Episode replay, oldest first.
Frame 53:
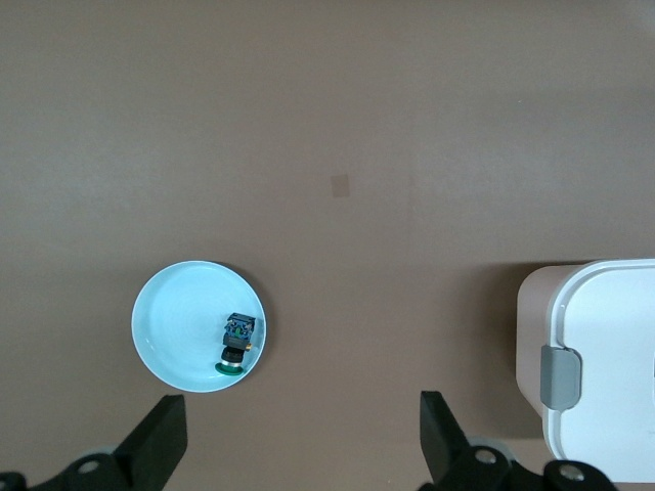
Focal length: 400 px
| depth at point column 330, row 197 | 54 cm. |
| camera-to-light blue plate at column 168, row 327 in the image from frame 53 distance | 56 cm. |
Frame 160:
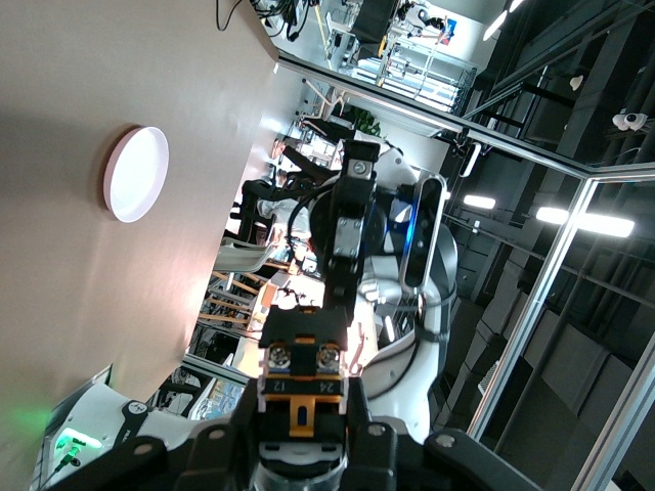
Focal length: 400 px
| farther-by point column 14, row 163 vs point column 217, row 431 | 36 cm. |
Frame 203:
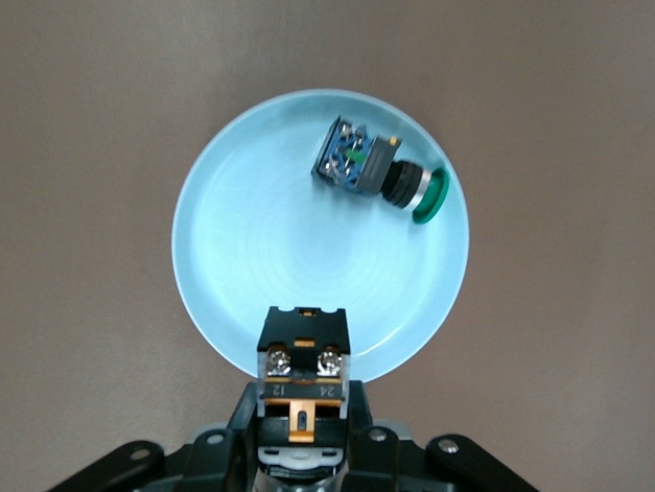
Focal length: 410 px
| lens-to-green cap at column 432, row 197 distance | 25 cm. |
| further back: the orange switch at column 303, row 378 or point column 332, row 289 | Point column 332, row 289. |
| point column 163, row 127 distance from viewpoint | 24 cm. |
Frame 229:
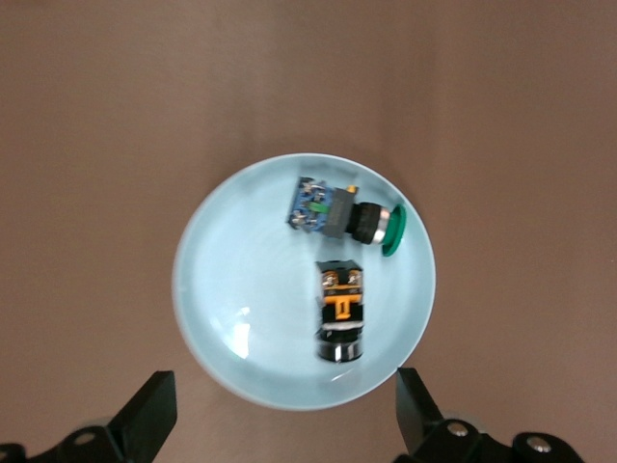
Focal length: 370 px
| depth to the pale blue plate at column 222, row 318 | 28 cm. |
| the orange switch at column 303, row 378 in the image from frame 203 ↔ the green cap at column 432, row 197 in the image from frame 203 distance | 16 cm. |
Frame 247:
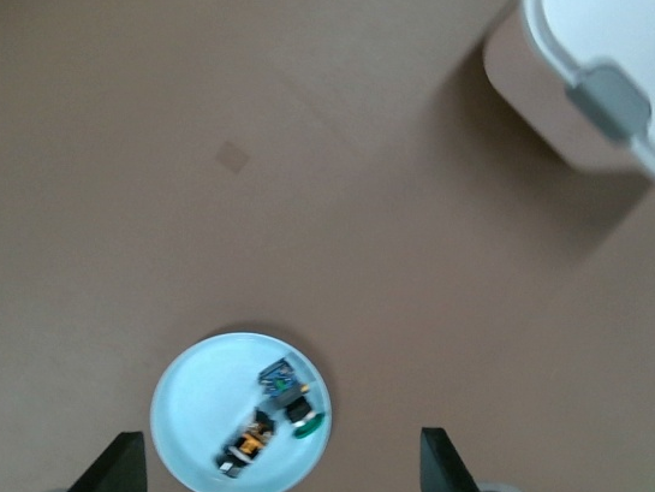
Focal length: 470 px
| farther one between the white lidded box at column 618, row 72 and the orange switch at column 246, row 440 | The orange switch. |
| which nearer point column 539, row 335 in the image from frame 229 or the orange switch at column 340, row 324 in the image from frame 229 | The orange switch at column 340, row 324 in the image from frame 229. |
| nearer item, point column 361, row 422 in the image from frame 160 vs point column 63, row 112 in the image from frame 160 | Point column 361, row 422 in the image from frame 160. |
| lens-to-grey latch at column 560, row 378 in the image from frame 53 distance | 40 cm. |
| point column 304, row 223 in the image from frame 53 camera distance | 54 cm. |
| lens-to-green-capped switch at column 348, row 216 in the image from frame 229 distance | 25 cm. |
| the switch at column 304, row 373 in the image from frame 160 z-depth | 13 cm. |
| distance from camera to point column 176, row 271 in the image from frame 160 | 115 cm. |
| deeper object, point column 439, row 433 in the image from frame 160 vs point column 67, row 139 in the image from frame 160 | Point column 67, row 139 in the image from frame 160. |
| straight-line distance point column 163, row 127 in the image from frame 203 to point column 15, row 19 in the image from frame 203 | 9 cm. |
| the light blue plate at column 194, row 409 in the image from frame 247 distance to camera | 49 cm. |
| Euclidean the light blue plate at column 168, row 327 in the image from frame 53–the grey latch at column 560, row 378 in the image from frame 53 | 49 cm. |
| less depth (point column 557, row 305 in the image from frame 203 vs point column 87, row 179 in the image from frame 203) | Point column 87, row 179 in the image from frame 203. |
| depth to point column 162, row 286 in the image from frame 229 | 27 cm. |
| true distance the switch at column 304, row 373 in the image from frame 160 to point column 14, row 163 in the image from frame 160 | 53 cm. |
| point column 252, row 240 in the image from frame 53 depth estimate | 55 cm. |
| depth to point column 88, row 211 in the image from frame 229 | 26 cm. |
